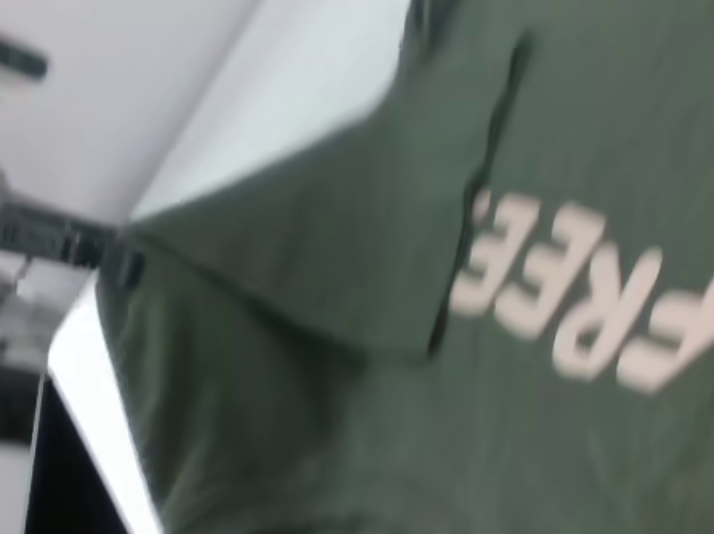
Question: Find out if the spot at pixel column 387, row 424 is farther than 920 millimetres from the camera
a) Yes b) No
Answer: b) No

Question: Between the spot at pixel column 575, row 122 and the spot at pixel column 210, row 122, how much farther out is the latter?
a) 434 millimetres b) 298 millimetres c) 205 millimetres
Answer: a) 434 millimetres

Question: Camera distance of the spot at pixel column 331, row 441?
a) 1003 millimetres b) 466 millimetres
Answer: b) 466 millimetres

Question: Which is the more faraway one, the spot at pixel column 530, row 515 or the spot at pixel column 175, row 199?
a) the spot at pixel column 530, row 515 b) the spot at pixel column 175, row 199
Answer: b) the spot at pixel column 175, row 199

Question: Between the spot at pixel column 604, row 37 and the spot at pixel column 210, row 122, what's the distance?
a) 1347 millimetres b) 812 millimetres c) 295 millimetres d) 489 millimetres
Answer: d) 489 millimetres

Question: What distance is the spot at pixel column 604, row 37 from the camera at?
a) 320 millimetres b) 464 millimetres c) 222 millimetres
Answer: b) 464 millimetres

